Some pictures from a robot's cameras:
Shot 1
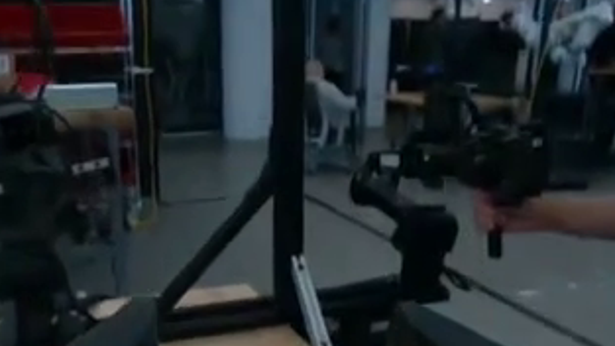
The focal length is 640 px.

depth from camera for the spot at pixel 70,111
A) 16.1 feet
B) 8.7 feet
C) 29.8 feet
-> B)
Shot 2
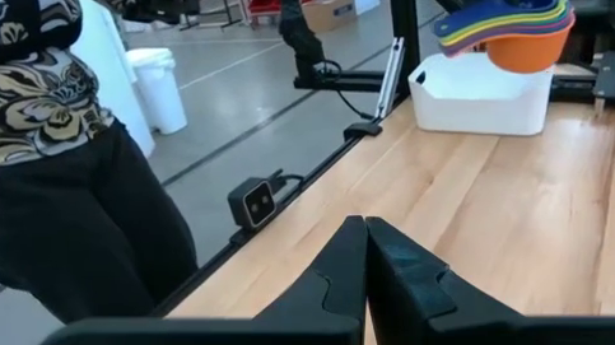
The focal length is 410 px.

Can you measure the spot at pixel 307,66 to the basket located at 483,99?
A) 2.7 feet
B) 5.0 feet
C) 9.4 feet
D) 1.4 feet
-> D)
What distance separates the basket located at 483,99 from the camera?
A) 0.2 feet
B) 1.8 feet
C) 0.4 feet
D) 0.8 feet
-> B)
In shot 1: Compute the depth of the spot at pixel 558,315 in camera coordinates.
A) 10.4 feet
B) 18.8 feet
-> A)
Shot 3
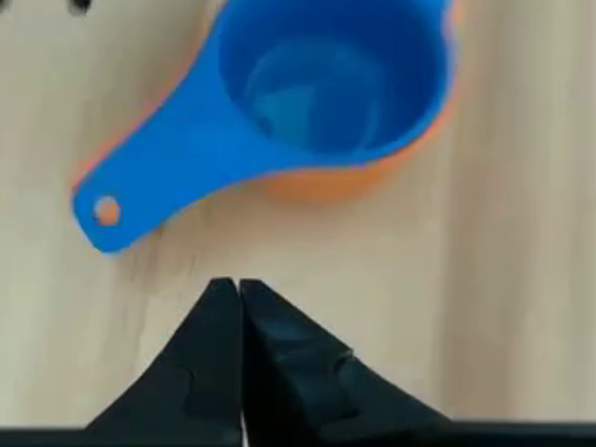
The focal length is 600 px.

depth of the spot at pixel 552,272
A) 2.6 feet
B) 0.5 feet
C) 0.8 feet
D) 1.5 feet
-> C)
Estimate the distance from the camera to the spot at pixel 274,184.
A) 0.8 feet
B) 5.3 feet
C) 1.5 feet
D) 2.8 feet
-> A)
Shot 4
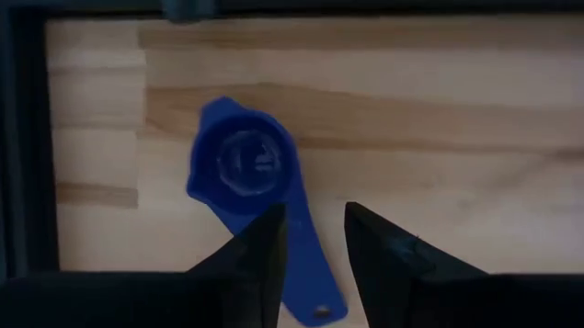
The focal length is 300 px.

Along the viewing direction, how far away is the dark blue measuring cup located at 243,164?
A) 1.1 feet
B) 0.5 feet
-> B)
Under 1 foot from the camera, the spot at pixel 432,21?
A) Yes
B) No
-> A)
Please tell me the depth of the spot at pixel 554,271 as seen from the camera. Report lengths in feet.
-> 0.5 feet
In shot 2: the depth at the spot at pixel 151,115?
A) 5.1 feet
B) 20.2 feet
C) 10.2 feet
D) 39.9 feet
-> C)
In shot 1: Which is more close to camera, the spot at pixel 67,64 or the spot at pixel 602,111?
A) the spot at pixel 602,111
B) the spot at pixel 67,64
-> B)
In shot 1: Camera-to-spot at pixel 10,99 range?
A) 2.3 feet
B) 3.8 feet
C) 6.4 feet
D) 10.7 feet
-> A)
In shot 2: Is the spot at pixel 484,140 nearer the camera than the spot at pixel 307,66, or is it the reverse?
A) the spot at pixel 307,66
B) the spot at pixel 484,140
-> B)
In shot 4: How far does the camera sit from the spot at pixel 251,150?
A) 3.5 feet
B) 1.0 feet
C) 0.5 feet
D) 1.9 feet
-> C)
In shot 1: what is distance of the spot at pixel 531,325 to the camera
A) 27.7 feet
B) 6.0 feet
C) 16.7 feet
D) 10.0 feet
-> D)
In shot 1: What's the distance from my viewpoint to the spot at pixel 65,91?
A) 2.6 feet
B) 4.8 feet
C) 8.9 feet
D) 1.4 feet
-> C)
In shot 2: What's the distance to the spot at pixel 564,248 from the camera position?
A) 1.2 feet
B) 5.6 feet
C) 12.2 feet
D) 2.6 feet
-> A)
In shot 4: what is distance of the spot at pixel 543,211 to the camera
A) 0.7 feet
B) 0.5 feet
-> B)
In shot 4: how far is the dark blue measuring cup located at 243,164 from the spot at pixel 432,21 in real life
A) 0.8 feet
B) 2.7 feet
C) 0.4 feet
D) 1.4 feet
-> C)
